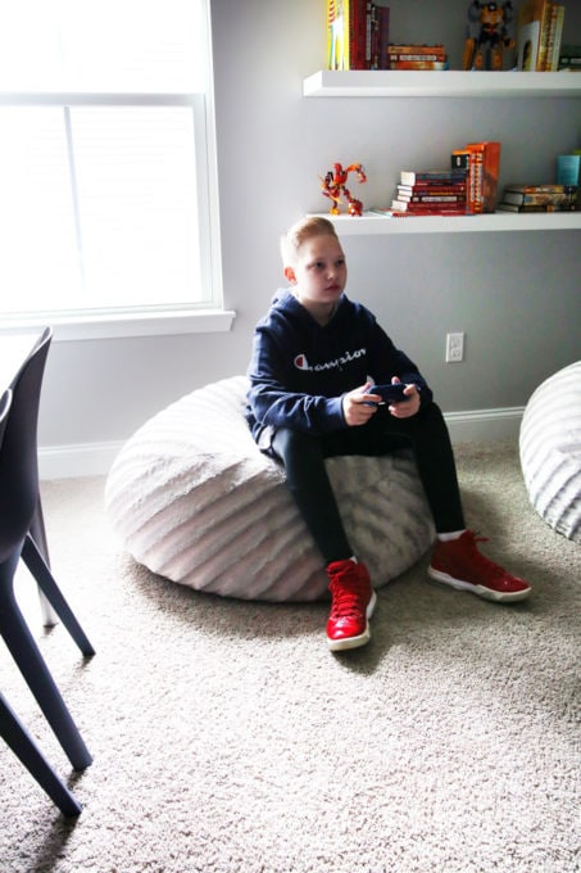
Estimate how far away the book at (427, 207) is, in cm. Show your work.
Endpoints: (391, 207), (465, 209)
True span ~ 24.4 cm
Apparent span = sqrt((465 - 391)**2 + (209 - 207)**2) = 74 px
Focal length ~ 790 px
Distance from the camera = focal length * true span / apparent span = 790 * 24.4 / 74 = 260.5 cm
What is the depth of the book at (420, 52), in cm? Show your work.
Endpoints: (387, 52), (445, 53)
True span ~ 18.1 cm
Apparent span = sqrt((445 - 387)**2 + (53 - 52)**2) = 58 px
Distance from the camera = focal length * true span / apparent span = 790 * 18.1 / 58 = 246.5 cm
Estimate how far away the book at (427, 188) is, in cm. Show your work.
Endpoints: (397, 189), (465, 186)
True span ~ 22.5 cm
Apparent span = sqrt((465 - 397)**2 + (189 - 186)**2) = 68 px
Distance from the camera = focal length * true span / apparent span = 790 * 22.5 / 68 = 261.4 cm
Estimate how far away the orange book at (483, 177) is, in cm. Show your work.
Endpoints: (483, 141), (485, 213)
True span ~ 23.6 cm
Apparent span = sqrt((485 - 483)**2 + (213 - 141)**2) = 72 px
Distance from the camera = focal length * true span / apparent span = 790 * 23.6 / 72 = 258.9 cm
